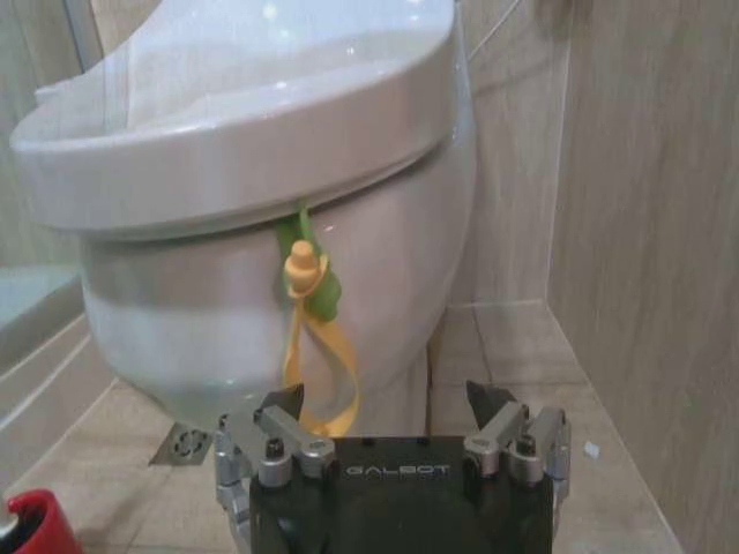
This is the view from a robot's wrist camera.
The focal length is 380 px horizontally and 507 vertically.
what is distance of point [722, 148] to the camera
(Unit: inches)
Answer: Its depth is about 16.0 inches.
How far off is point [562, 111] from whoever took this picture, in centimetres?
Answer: Estimated at 81.3 centimetres.
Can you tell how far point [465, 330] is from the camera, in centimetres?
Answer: About 88.6 centimetres from the camera.
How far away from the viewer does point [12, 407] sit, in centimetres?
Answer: The depth is 63.5 centimetres.
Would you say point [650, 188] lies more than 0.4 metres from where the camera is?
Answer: Yes
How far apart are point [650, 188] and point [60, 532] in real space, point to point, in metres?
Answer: About 0.886 metres.
